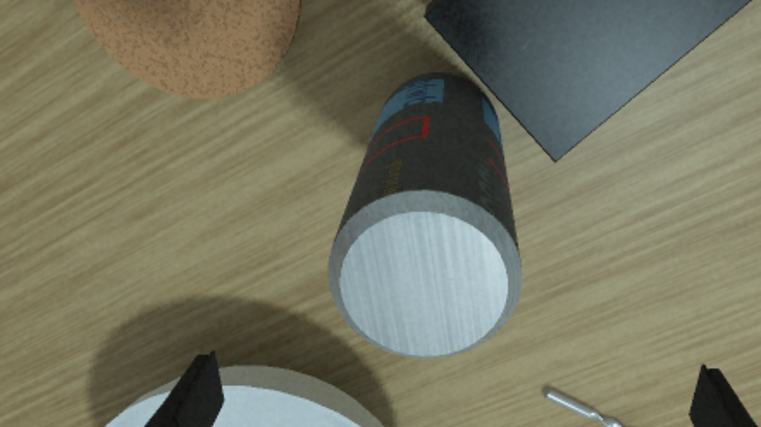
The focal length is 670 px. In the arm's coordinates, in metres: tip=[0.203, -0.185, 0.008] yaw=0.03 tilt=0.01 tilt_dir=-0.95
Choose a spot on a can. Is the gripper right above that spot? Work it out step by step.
Can: pixel (429, 226)
Going straight down, the gripper lands at: (456, 284)
Offset right in the image ≈ -0.007 m
Offset up in the image ≈ 0.017 m
Image right, in the arm's axes = (cos(yaw), sin(yaw)) = (cos(0.03), sin(0.03)) = (1.000, 0.030)
Image up, in the arm's axes = (-sin(yaw), cos(yaw)) = (-0.030, 1.000)
Move = offset right · image right + offset up · image up = -0.007 · (1.000, 0.030) + 0.017 · (-0.030, 1.000) = (-0.008, 0.017) m
Goal = tip + move = (0.203, -0.185) + (-0.008, 0.017) = (0.195, -0.168) m
Length of the move = √((-0.008)² + 0.017²) = 0.019 m
Lined up (within 0.02 m)? 0.019 < 0.02, so yes
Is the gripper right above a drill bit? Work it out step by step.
Drill bit: pixel (589, 414)
Going straight down, the gripper lands at: (456, 284)
Offset right in the image ≈ 0.074 m
Offset up in the image ≈ -0.157 m
Image right, in the arm's axes = (cos(yaw), sin(yaw)) = (cos(0.03), sin(0.03)) = (1.000, 0.030)
Image up, in the arm's axes = (-sin(yaw), cos(yaw)) = (-0.030, 1.000)
Move = offset right · image right + offset up · image up = 0.074 · (1.000, 0.030) + (-0.157) · (-0.030, 1.000) = (0.079, -0.155) m
Goal = tip + move = (0.203, -0.185) + (0.079, -0.155) = (0.282, -0.340) m
Length of the move = √(0.079² + (-0.155)²) = 0.174 m
Lined up (within 0.02 m)? 0.174 ≥ 0.02, so no
